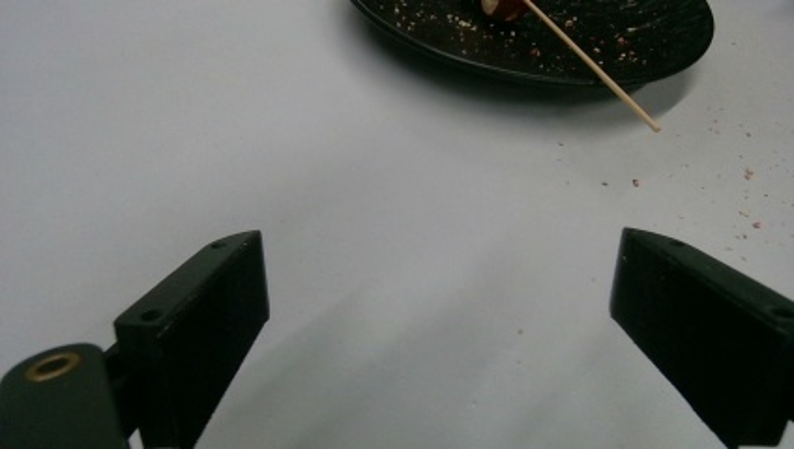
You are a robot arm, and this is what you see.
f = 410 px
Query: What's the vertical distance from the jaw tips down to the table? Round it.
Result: approximately 0.03 m
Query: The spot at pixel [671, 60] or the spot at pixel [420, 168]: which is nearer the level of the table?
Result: the spot at pixel [420, 168]
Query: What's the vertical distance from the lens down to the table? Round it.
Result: approximately 0.12 m
